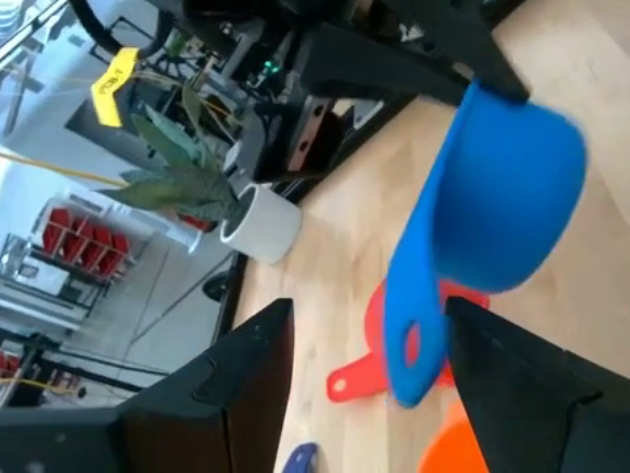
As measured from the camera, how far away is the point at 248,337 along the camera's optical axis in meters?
0.08

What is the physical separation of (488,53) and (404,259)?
79mm

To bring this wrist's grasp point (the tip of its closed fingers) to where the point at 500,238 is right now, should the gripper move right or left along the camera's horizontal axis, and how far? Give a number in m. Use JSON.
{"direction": "right", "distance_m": 0.046}

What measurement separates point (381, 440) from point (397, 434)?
1.6 cm

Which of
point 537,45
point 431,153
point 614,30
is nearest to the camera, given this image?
point 614,30

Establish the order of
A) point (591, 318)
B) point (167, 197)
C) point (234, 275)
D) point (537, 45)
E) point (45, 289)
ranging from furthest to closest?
point (45, 289)
point (234, 275)
point (167, 197)
point (537, 45)
point (591, 318)

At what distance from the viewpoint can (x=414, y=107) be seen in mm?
483

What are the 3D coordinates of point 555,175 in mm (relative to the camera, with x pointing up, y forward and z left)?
(20, 136, -80)

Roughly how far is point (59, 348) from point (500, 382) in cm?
303.1

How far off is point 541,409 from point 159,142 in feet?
1.79

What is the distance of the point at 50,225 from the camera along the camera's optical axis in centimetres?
431.7

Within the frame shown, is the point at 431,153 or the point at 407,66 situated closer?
the point at 407,66

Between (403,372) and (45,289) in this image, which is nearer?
(403,372)

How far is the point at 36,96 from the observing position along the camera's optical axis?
4254 mm

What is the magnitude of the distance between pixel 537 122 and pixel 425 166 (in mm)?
271

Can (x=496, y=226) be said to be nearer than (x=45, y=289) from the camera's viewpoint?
Yes

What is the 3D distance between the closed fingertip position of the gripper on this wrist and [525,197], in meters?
0.07

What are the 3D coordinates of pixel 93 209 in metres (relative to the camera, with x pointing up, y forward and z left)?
(0.275, 4.475, 2.260)

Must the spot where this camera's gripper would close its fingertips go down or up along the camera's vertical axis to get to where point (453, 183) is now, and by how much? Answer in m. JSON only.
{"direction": "up", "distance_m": 0.037}

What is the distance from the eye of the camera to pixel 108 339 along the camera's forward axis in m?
4.22

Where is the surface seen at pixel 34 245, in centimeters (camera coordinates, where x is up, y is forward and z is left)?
(-8.4, 426.1, 272.0)

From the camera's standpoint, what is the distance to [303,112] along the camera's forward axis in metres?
0.20

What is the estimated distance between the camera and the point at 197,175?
0.53 m

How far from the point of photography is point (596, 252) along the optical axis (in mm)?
230

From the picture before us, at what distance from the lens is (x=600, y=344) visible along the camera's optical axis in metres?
0.21

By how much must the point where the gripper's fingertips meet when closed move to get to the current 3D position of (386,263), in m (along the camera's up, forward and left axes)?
(-0.005, 0.281, -0.050)

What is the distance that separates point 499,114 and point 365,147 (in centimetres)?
40.2
